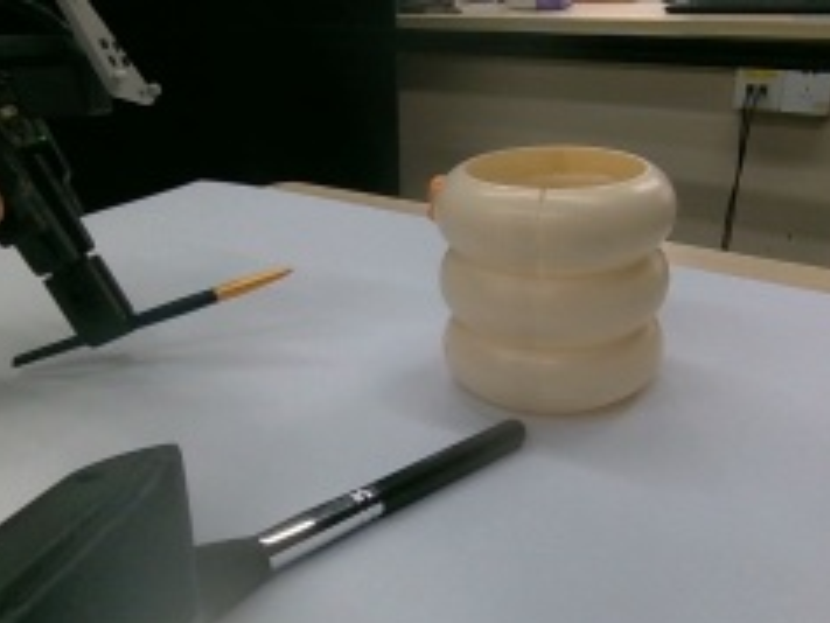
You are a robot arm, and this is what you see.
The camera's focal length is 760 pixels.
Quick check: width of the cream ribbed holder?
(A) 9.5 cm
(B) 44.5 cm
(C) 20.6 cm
A
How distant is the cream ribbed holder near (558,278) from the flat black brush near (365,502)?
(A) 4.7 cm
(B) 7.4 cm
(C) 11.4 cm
C
